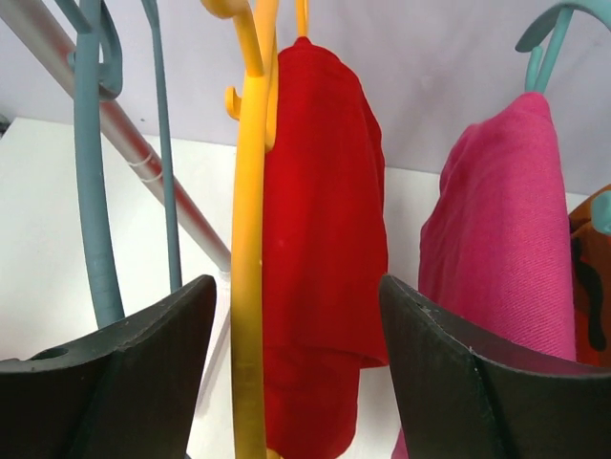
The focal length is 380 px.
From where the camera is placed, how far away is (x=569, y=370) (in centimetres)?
6.0

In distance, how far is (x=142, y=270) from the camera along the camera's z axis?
539mm

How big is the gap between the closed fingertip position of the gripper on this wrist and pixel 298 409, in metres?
0.063

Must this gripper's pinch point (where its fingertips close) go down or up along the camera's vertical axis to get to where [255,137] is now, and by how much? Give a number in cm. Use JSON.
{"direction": "up", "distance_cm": 5.4}

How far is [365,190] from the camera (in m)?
0.234

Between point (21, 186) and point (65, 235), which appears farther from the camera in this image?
point (21, 186)

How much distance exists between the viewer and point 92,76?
6.00 inches

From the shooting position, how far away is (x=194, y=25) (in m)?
0.418

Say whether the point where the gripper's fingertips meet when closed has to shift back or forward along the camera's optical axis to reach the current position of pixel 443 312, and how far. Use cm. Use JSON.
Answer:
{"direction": "back", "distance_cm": 4.4}

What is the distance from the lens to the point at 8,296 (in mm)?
542

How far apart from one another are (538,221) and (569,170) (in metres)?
0.384

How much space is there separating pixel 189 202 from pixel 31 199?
1.469ft

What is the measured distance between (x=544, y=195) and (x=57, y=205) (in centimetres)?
67.1

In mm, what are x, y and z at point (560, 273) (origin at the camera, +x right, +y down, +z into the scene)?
(126, 20, 183)

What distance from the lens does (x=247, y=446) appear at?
11.9 centimetres

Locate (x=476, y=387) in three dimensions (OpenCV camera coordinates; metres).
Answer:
(0.031, 0.028, 0.068)

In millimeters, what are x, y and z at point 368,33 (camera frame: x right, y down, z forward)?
(64, -204, 382)

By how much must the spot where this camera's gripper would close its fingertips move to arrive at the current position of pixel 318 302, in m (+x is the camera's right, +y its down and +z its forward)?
(0.010, 0.014, 0.036)

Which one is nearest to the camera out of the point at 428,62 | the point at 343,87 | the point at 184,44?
the point at 343,87

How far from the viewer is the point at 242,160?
0.129m

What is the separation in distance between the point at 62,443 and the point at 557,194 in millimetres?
232

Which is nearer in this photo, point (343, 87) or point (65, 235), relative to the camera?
point (343, 87)

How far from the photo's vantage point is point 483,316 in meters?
0.191

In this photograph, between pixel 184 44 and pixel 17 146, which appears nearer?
pixel 184 44

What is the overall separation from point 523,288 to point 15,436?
196mm

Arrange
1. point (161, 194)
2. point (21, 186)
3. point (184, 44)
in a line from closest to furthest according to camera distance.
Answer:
point (161, 194), point (184, 44), point (21, 186)

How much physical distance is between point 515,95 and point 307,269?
36.3 centimetres
